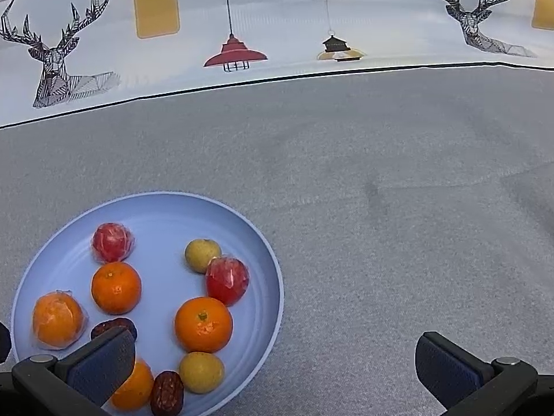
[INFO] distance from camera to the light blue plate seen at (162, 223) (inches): 13.7
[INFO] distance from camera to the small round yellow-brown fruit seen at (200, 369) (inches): 10.2
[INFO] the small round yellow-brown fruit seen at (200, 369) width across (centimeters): 2.8
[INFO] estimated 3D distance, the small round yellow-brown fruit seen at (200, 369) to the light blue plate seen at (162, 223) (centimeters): 13.7
